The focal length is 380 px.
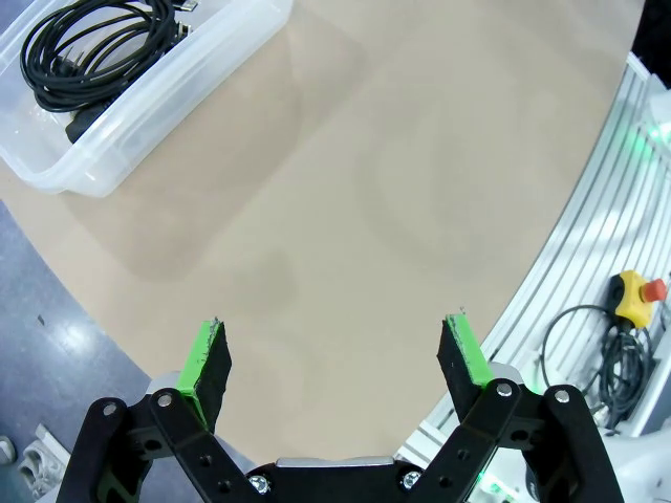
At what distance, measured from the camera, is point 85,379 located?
109.5 centimetres

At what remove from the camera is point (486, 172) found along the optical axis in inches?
15.02

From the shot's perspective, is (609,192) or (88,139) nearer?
(88,139)

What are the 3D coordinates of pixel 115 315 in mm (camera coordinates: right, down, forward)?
(-208, 55, 317)

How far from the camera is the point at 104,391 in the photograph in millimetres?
1101

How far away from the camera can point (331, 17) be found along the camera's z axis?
1.255 feet

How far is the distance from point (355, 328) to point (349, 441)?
11.0cm

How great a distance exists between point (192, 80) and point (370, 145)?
0.18 metres

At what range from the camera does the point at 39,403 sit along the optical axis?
3.456 feet

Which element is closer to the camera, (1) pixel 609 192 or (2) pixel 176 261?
(2) pixel 176 261

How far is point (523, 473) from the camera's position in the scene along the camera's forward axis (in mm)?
438

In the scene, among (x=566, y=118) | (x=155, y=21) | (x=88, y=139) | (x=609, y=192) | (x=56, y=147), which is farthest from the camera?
(x=609, y=192)

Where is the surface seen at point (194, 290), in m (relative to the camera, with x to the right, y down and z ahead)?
(-0.128, 0.030, 0.330)

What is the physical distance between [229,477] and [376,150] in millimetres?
342

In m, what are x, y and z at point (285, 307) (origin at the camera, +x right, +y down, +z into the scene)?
(-0.045, 0.045, 0.339)

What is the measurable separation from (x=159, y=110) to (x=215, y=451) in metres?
0.30

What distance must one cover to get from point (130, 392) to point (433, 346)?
3.824ft

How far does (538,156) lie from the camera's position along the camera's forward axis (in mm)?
394

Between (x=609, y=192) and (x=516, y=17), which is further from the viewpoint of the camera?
(x=609, y=192)

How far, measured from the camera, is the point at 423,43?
39.3 cm

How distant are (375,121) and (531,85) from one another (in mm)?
227

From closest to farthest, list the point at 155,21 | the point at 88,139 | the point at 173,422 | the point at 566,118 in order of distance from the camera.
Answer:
the point at 173,422
the point at 88,139
the point at 155,21
the point at 566,118

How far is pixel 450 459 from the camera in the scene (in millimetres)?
73
